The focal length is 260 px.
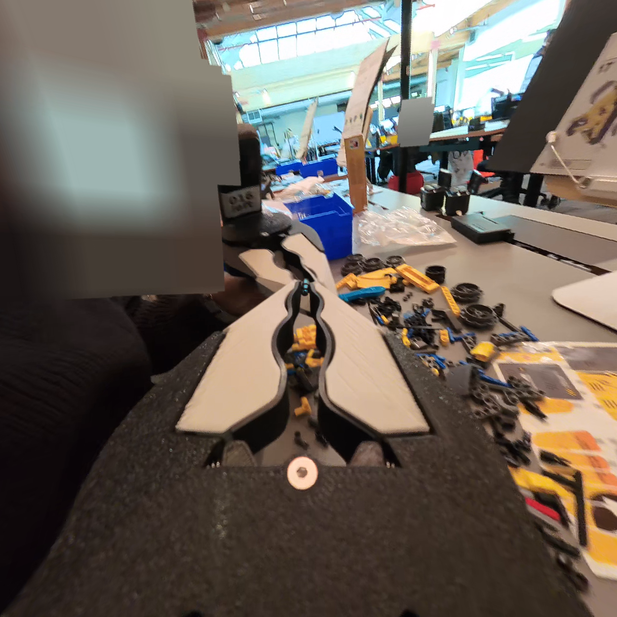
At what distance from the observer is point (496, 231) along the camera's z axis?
1.583 ft

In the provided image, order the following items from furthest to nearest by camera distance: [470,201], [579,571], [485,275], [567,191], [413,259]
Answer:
[470,201] > [413,259] > [485,275] > [567,191] > [579,571]

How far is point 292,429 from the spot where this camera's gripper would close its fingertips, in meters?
0.161

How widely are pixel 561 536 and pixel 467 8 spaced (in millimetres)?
7805

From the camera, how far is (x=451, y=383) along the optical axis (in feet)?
0.802

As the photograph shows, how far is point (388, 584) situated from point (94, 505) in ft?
0.181

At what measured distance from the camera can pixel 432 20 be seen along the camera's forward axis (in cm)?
487.0

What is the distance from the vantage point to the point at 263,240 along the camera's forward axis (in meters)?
0.248

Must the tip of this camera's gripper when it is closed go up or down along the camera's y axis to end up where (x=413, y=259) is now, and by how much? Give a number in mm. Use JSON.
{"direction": "up", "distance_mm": 79}

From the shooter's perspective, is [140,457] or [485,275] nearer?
[140,457]

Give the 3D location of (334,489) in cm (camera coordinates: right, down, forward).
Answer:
(0.5, 3.5, 5.0)

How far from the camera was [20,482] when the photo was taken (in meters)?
0.164

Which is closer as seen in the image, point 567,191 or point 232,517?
point 232,517

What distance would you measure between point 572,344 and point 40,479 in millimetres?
470

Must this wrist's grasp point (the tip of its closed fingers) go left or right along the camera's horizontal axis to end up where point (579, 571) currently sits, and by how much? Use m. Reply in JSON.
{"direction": "right", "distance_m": 0.145}

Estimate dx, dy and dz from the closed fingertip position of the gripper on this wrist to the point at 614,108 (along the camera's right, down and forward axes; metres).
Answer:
(0.294, -0.177, 0.096)

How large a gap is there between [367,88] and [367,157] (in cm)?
392.7

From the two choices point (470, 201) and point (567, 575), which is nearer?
point (567, 575)

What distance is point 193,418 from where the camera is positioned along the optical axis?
2.60 inches

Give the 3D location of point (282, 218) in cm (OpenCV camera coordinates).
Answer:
(-2.7, -9.4, 27.0)

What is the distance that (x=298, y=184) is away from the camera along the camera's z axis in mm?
1704

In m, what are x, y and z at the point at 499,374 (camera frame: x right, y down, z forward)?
(0.188, 0.065, 0.255)

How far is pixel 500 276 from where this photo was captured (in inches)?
15.65

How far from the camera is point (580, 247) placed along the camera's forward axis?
423 mm

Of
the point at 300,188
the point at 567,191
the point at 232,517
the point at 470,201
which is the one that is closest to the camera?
the point at 232,517

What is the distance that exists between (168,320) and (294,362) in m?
0.196

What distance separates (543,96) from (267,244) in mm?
397
